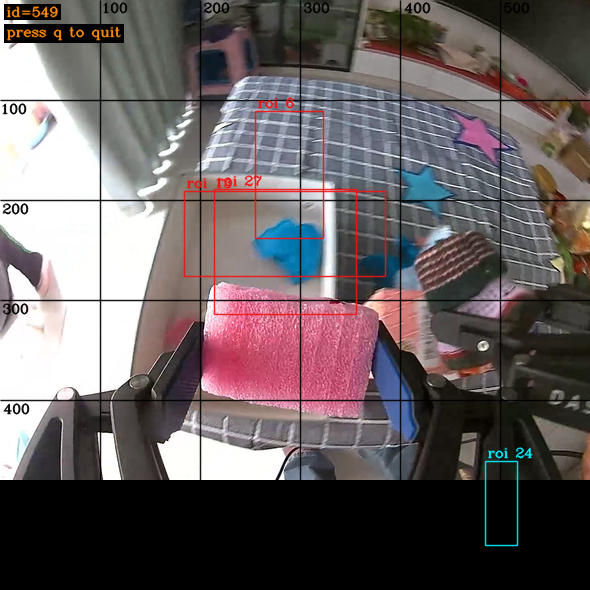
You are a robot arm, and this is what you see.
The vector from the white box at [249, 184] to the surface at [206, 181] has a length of 59 millimeters.
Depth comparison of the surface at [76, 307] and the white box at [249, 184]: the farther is the surface at [76, 307].
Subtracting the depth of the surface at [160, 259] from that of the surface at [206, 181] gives 61 millimeters.
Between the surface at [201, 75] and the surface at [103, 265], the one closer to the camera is the surface at [103, 265].
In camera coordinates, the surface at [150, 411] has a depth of 59 millimeters.
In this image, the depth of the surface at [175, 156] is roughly 1212 millimeters.
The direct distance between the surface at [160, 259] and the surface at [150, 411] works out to 260 millimeters.
